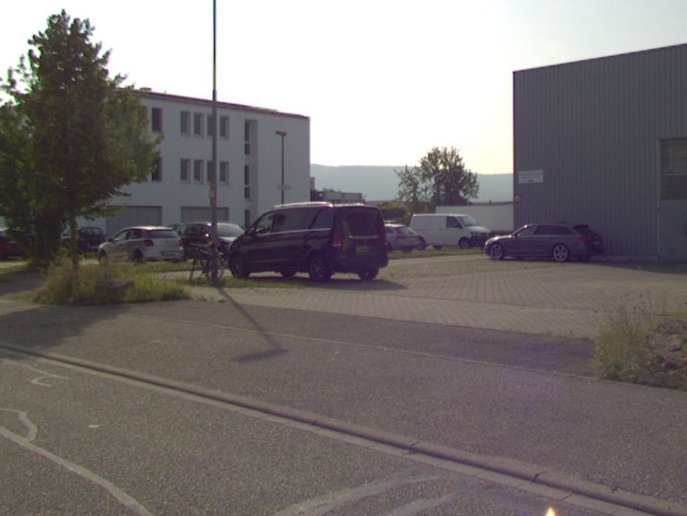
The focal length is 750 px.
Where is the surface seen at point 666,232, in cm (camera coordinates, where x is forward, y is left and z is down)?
(2721, -1199, -90)

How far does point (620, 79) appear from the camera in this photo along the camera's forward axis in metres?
28.3

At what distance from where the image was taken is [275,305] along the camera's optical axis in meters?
13.9

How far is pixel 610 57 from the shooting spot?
28.6 m

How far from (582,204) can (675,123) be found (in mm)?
4750

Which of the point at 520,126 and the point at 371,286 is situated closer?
the point at 371,286

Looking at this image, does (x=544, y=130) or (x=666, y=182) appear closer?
(x=666, y=182)

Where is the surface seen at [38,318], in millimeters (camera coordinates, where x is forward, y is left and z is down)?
(13441, 5182, 988)

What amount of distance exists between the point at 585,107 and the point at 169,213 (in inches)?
1151

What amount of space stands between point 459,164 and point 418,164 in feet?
14.6

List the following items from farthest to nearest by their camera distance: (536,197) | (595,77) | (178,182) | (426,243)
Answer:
(178,182)
(426,243)
(536,197)
(595,77)

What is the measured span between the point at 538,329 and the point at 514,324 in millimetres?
557

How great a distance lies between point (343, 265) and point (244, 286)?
2.34 meters

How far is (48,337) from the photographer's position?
11.0 metres

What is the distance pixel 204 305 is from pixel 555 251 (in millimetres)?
17203

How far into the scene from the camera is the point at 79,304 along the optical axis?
14735 mm

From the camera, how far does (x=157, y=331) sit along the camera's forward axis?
11.2 metres

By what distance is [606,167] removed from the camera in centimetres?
2888

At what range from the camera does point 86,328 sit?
38.7 ft

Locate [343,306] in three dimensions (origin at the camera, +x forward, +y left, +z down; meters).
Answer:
(13.26, -0.04, 0.81)

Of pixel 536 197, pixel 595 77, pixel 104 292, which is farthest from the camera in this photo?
pixel 536 197

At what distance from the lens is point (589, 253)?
88.6 feet

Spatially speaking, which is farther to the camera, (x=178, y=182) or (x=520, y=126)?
(x=178, y=182)
